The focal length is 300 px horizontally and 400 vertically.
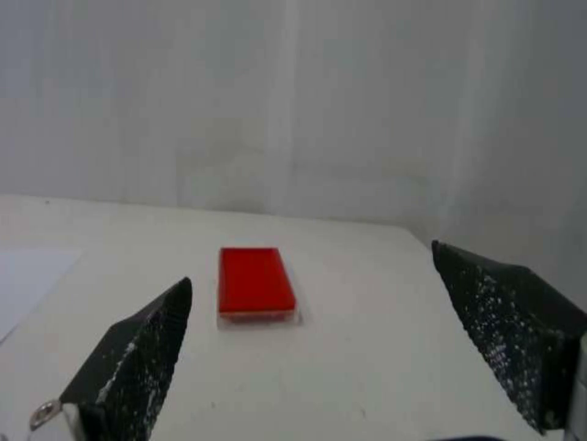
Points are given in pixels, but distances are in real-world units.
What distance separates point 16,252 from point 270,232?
363mm

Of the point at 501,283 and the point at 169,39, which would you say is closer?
the point at 501,283

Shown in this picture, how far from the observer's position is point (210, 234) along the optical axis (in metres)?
0.509

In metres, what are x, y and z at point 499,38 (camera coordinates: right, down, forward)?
(0.392, -0.264, 0.560)

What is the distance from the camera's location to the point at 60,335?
0.910 feet

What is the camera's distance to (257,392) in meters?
0.252

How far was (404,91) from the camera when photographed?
0.575 metres

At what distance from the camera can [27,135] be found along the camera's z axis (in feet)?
1.792

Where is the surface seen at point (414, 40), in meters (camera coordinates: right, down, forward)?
(0.228, -0.258, 0.555)

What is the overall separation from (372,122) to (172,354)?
0.554m

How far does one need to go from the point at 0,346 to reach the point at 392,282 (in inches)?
17.51

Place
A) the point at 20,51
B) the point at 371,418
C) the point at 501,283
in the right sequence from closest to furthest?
the point at 501,283 → the point at 371,418 → the point at 20,51

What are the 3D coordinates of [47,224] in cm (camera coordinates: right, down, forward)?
(-39.7, 0.2, 47.2)

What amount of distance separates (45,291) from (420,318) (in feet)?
1.447

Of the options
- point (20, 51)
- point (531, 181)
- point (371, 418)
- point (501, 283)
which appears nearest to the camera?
point (501, 283)

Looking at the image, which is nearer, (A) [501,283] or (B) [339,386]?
(A) [501,283]

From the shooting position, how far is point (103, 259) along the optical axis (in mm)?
402

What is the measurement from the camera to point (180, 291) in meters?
0.108

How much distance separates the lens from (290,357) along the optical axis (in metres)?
0.291

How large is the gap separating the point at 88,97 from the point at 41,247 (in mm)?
240

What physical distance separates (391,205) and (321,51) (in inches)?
10.74

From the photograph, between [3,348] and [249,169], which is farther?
[249,169]

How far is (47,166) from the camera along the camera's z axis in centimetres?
56.1
